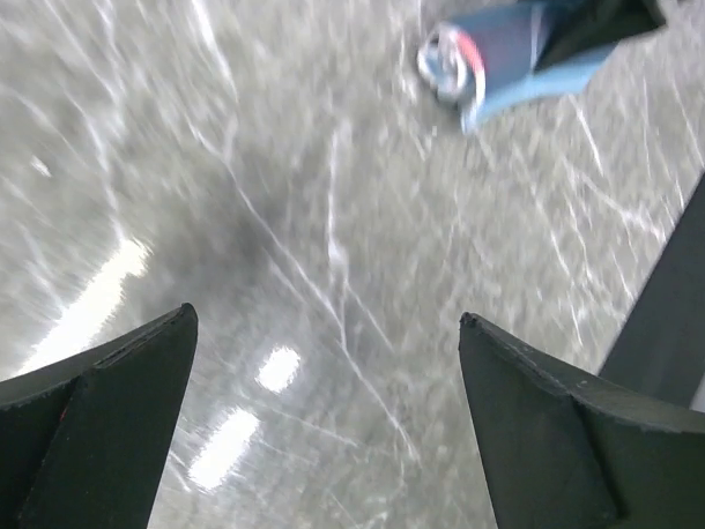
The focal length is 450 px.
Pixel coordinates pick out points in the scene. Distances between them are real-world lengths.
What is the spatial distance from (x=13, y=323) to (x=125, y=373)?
0.198m

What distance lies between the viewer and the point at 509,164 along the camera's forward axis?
0.367 meters

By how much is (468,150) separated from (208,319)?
9.04 inches

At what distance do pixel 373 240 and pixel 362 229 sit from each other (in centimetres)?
1.2

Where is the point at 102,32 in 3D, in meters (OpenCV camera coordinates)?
(-0.146, -0.135, 0.260)

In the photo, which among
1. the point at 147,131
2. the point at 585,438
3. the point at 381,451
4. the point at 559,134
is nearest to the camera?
the point at 585,438

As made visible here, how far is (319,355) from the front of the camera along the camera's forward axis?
1.013 ft

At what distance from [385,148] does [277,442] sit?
21.7 cm

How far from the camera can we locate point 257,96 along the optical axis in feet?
0.962

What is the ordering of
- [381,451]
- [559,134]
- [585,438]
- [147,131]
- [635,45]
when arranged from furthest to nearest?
[635,45] → [559,134] → [381,451] → [147,131] → [585,438]

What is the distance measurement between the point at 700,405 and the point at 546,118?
327 millimetres

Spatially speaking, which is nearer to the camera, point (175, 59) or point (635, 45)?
point (175, 59)

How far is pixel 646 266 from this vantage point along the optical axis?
0.426 meters

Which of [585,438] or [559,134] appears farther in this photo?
[559,134]

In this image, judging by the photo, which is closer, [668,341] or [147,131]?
[147,131]

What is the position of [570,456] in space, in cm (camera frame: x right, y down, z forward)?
(3.7, 3.3, 7.6)

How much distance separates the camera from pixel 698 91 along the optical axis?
452 mm

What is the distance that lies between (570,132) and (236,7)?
0.287 m

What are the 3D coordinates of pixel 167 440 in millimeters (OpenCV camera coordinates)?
(-52, 50, 126)

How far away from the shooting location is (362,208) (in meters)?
0.320

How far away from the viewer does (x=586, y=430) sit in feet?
0.235

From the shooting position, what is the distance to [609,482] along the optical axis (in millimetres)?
65

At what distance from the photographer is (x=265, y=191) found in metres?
0.295
